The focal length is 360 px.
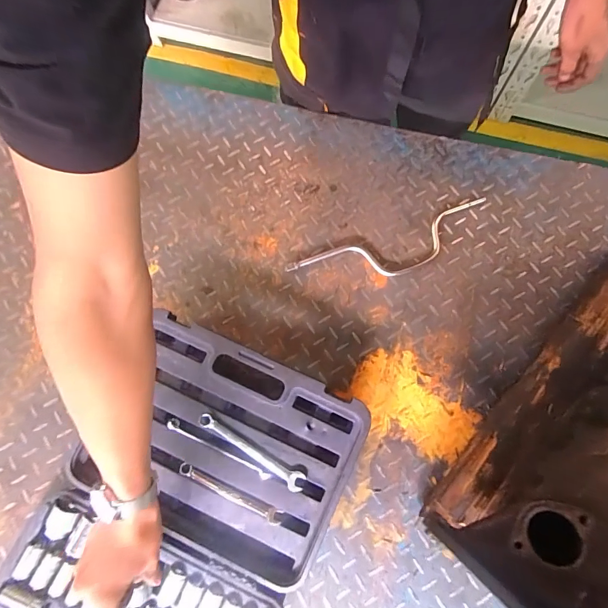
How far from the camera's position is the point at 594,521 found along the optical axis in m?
0.319

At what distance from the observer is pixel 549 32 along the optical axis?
1.062 metres

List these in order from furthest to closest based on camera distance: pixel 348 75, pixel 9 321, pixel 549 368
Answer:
pixel 9 321 → pixel 348 75 → pixel 549 368

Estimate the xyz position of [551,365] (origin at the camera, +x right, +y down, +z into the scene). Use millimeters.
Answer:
(372, 91, 511)

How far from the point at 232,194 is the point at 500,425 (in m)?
0.591

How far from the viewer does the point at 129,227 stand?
0.266 meters

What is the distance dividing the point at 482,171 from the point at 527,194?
0.307ft

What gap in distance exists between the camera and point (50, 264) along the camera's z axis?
0.870 feet

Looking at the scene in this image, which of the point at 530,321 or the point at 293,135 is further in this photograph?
the point at 293,135

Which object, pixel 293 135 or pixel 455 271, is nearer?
pixel 455 271

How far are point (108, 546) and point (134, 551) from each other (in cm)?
2.7

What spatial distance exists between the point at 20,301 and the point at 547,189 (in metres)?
0.960

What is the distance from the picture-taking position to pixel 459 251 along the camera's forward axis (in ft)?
2.064

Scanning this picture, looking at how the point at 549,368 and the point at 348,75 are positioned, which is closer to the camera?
the point at 549,368

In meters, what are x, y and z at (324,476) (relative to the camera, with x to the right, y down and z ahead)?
(0.033, 0.249, 0.521)

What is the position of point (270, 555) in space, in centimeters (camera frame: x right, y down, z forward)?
(-4.5, 36.9, 53.8)

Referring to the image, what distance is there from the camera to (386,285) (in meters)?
0.622

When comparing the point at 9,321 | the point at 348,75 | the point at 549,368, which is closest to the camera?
the point at 549,368

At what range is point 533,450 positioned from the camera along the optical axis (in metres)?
0.467

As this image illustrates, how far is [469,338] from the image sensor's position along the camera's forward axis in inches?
23.53

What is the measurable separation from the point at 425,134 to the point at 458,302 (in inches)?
13.18

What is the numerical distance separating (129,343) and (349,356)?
0.363 m

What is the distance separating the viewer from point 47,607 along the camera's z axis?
0.508 meters
